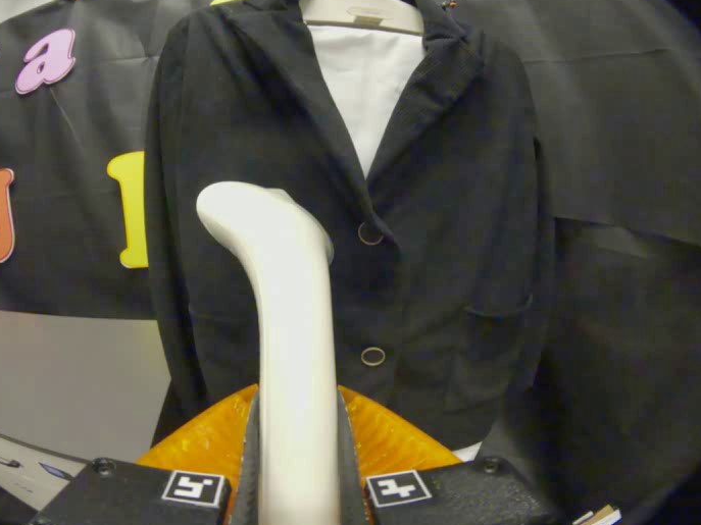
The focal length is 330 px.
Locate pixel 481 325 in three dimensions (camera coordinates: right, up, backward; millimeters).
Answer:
(137, -74, -317)

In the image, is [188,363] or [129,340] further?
[129,340]

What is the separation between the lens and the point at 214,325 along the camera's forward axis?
10.27 inches

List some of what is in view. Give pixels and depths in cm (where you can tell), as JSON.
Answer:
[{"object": "pale hanger", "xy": [362, 4]}, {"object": "garment steamer", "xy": [286, 335]}, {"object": "dark blazer", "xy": [459, 223], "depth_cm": 29.4}, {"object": "grey cabinet", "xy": [50, 386], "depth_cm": 24.4}]

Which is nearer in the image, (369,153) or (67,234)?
(369,153)

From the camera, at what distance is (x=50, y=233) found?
0.550 meters

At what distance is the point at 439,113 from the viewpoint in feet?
0.837

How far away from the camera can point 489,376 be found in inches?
12.92

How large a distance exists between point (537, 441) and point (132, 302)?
3.672 ft

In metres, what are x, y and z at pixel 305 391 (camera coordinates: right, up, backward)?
(-0.014, -0.052, -0.106)

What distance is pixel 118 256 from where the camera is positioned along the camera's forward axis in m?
0.628

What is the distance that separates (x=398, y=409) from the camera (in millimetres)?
315

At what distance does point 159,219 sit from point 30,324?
0.414 meters

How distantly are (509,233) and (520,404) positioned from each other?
0.652 metres

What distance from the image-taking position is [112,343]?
351 millimetres

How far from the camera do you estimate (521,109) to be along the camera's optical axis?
0.953ft

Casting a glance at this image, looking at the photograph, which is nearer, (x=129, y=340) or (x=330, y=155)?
(x=330, y=155)

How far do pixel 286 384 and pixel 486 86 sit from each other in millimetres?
350
